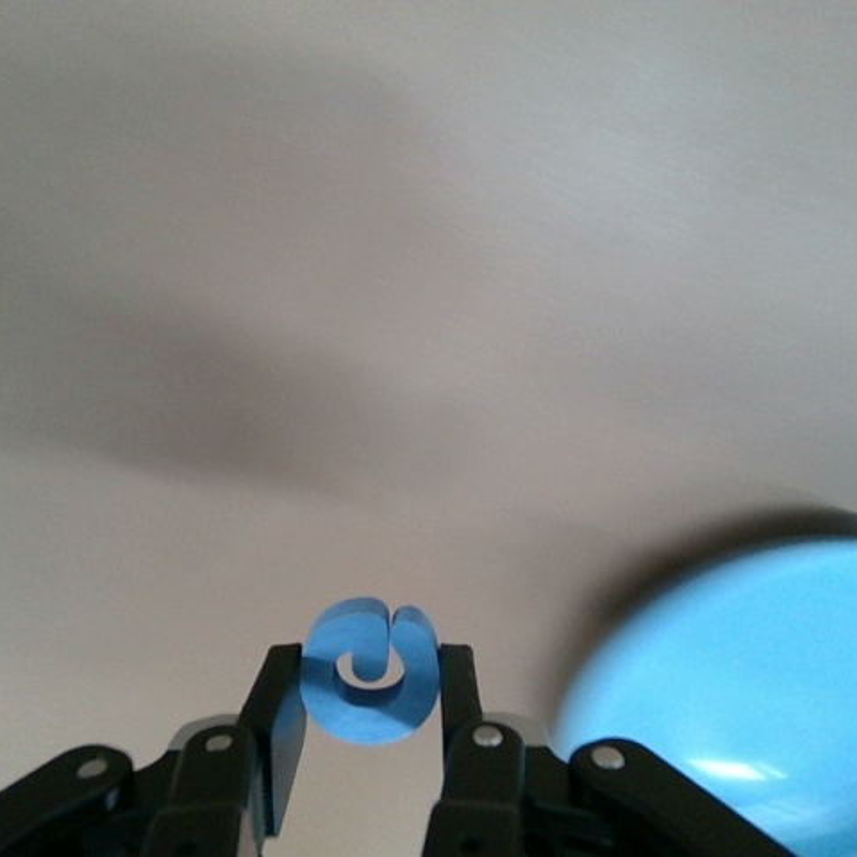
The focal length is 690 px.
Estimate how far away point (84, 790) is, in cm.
10.2
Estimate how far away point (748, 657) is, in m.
0.295
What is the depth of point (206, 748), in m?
0.114
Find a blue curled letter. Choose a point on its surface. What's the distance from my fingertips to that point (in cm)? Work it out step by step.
Where the fingertips would meet: at (369, 682), depth ~ 16.4 cm
Blue curled letter: at (374, 668), depth ~ 14.6 cm
Forward = object depth - fingertip depth = 14.6 - 16.4 = -1.8 cm
Right of the fingertips ~ 0.2 cm
Down from the fingertips ~ -1.0 cm
Total distance = sqrt(forward**2 + right**2 + down**2) = sqrt((-1.8)**2 + 0.2**2 + (-1.0)**2) = 2.1 cm
